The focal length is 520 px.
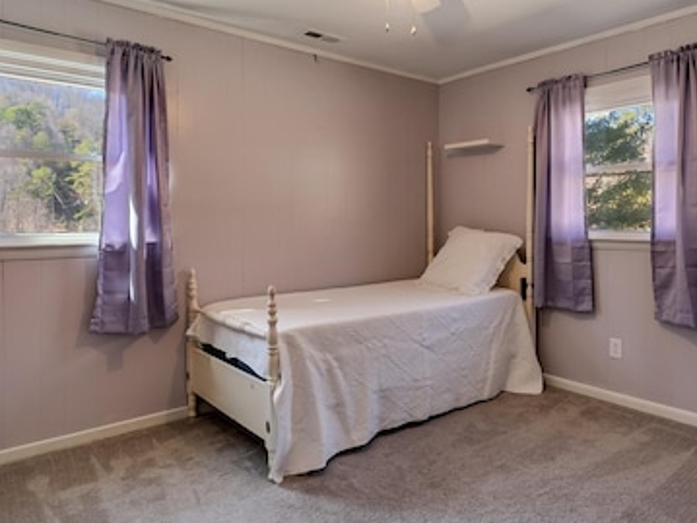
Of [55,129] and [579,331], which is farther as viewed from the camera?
[579,331]

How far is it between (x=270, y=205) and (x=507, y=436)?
206 centimetres

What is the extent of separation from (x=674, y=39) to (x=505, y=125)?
4.22ft

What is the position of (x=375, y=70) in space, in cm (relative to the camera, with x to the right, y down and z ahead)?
(23, -152, 404)

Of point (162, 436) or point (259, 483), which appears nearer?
point (259, 483)

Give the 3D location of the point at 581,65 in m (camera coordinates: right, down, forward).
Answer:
(1.59, -1.33, 3.30)

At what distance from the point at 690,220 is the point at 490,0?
1647 millimetres

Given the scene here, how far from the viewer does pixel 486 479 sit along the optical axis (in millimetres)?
2462

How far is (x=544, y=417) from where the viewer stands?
10.3 ft

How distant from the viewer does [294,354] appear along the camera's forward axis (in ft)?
8.35

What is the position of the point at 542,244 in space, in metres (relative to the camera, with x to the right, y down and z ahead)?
(1.35, -0.13, 3.50)

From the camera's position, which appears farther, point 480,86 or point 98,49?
point 480,86

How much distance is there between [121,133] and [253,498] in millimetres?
1947

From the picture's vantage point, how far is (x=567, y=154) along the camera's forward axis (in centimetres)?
333

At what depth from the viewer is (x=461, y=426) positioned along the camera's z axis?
9.98ft

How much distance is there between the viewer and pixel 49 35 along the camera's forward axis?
277 centimetres

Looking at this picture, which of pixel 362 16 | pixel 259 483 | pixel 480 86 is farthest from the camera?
pixel 480 86

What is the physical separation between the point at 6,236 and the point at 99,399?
97cm

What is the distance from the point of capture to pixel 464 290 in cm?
358

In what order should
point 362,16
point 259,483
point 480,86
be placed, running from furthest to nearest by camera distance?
point 480,86 > point 362,16 > point 259,483

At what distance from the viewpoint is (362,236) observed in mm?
4086

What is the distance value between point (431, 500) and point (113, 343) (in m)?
1.90

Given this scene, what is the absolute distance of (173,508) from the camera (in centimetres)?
236
